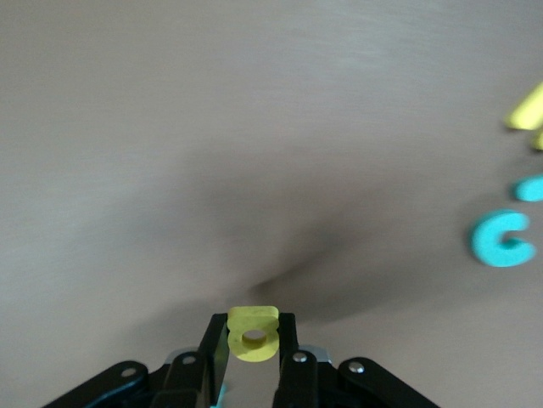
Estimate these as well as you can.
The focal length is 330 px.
lens-to-surface at (302,327) distance - 171 millimeters.
lens-to-surface at (129,92) distance - 149 millimeters.
lens-to-surface at (104,49) distance - 145 millimeters.
lens-to-surface at (159,313) distance - 180 millimeters.
